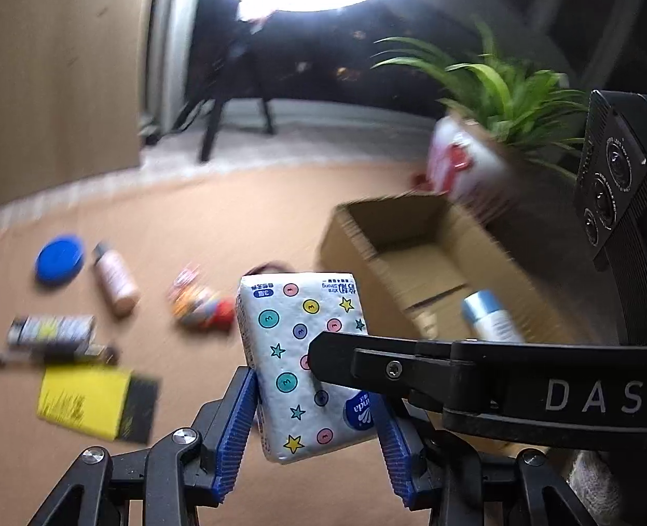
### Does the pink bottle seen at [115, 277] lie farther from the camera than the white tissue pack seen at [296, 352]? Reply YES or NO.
YES

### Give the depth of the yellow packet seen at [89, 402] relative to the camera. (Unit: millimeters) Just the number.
158

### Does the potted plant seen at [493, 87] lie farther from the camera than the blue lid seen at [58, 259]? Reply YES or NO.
YES

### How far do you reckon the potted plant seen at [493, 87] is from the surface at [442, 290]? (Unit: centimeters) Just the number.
22.3

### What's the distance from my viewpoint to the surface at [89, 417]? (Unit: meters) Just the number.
0.152

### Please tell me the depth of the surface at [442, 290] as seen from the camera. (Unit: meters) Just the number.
0.323

